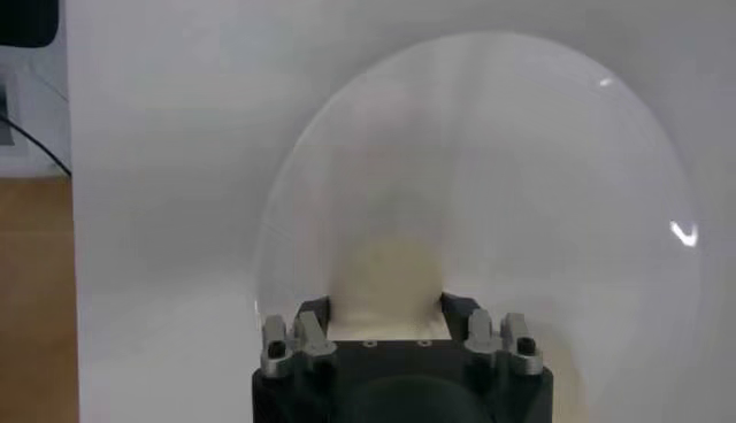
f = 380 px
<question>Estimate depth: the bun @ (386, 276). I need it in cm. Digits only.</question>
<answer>23.5</answer>
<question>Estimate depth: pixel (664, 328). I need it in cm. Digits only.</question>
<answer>27.2</answer>
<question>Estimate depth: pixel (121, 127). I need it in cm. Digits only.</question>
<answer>22.3</answer>
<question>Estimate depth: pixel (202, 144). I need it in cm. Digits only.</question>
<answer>23.1</answer>
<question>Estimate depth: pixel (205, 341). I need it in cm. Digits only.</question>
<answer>23.8</answer>
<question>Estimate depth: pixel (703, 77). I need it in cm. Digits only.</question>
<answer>29.2</answer>
